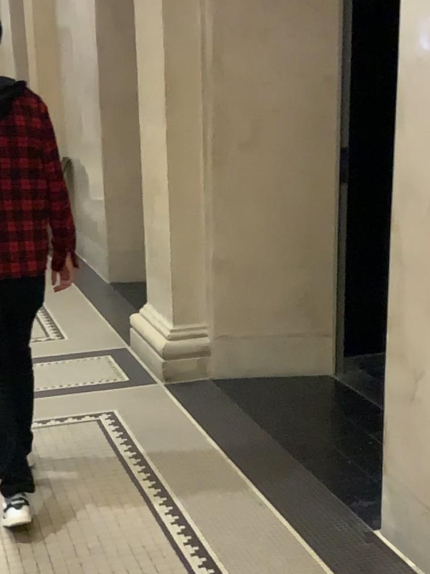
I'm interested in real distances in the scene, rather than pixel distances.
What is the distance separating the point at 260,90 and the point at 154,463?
1.84m

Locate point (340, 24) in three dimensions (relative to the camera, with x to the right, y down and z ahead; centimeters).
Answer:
(57, -119, 450)

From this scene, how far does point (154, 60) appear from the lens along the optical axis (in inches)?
180

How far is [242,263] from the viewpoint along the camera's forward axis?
15.4 ft

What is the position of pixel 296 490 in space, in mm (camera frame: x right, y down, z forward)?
(303, 754, 3488)

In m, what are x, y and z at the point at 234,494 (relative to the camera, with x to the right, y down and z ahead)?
(0.07, 0.77, 3.47)

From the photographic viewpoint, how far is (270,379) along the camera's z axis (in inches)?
186

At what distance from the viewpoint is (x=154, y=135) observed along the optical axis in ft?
15.3

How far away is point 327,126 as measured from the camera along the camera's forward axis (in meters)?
4.60

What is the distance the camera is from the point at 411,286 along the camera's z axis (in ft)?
9.20

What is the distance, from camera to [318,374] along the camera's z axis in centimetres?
479

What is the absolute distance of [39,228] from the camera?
10.6ft

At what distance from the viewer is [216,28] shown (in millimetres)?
4458
